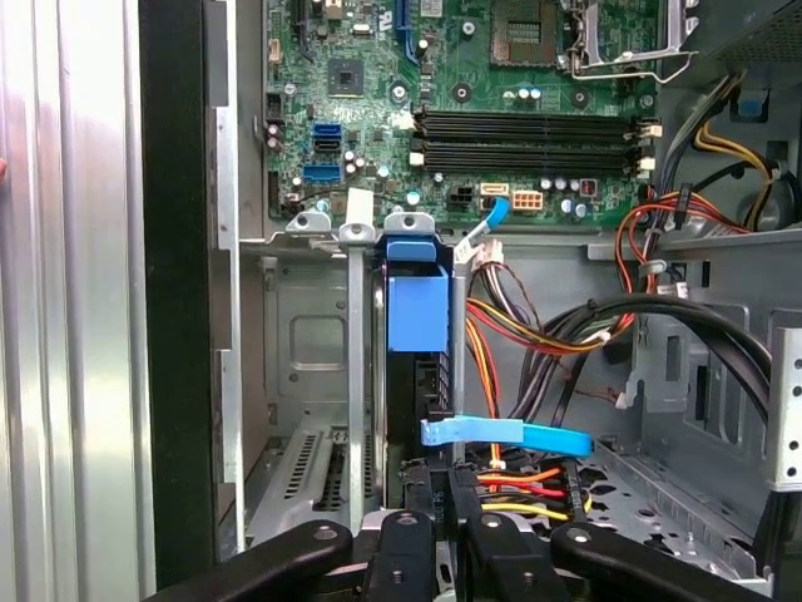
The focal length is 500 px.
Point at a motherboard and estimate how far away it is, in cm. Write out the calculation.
Location: (446, 107)
Endpoints: (265, 111), (653, 114)
Size in the image = sqrt((653 - 265)^2 + (114 - 111)^2) = 388 px
True size ≈ 24.4 cm
Distance from the camera = focal length * true size / size in the image = 500 * 24.4 / 388 = 31.4 cm
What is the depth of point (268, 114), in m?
0.296
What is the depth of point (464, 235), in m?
0.323
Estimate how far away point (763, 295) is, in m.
0.229
